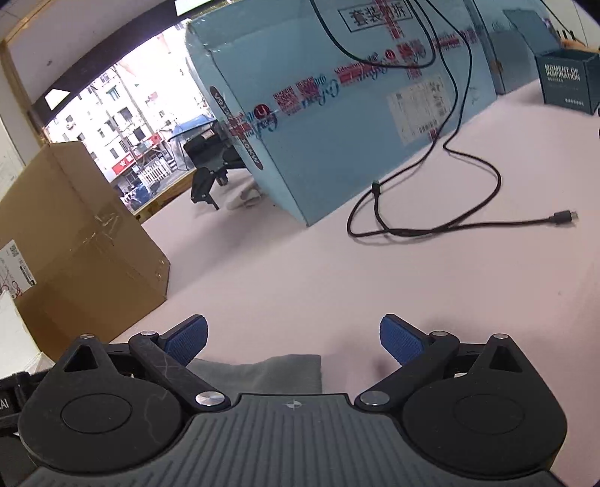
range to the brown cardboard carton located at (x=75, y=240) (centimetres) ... 28.0
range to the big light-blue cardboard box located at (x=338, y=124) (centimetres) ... 29.6
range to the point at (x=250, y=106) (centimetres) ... 25.7
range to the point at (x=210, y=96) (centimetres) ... 29.2
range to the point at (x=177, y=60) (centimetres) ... 288.3
